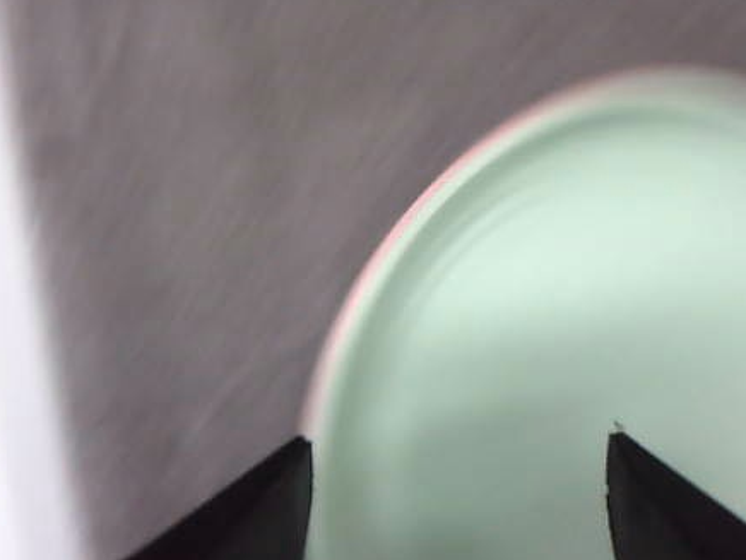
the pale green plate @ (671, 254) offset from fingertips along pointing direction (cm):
13.2
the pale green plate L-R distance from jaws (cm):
right 6.9
